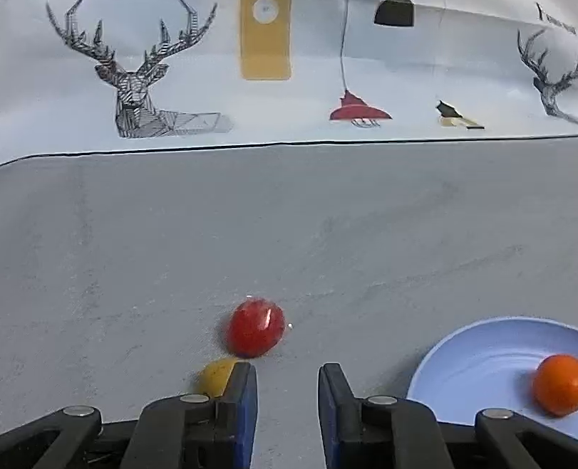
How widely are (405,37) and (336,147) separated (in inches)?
8.71

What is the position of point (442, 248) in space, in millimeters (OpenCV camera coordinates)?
(123, 11, 414)

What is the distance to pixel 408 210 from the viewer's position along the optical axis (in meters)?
0.454

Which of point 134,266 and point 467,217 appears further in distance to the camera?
point 467,217

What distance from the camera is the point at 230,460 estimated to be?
98 millimetres

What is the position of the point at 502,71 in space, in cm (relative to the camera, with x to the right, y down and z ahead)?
(31.1, -24.0, 70.7)

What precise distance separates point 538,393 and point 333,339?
13.0 centimetres

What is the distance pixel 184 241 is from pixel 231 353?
109 mm

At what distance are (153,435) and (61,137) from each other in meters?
0.452

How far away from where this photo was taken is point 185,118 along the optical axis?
1.782ft

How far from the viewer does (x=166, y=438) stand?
0.282 ft

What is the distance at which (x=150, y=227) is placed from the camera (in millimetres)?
382

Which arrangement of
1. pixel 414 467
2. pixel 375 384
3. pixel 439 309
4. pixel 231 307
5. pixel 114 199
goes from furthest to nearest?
pixel 114 199, pixel 439 309, pixel 231 307, pixel 375 384, pixel 414 467

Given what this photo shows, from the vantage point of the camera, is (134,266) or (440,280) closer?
(134,266)

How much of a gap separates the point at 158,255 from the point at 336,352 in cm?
13.8

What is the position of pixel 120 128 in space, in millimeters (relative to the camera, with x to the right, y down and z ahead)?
(-169, -107, 507)

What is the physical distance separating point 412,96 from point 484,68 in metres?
0.137

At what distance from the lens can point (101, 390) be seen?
25.5 cm

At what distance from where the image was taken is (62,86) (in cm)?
50.8

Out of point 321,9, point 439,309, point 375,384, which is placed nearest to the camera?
point 375,384

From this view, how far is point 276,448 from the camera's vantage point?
24.5cm

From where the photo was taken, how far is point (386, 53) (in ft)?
2.111

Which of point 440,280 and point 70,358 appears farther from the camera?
point 440,280
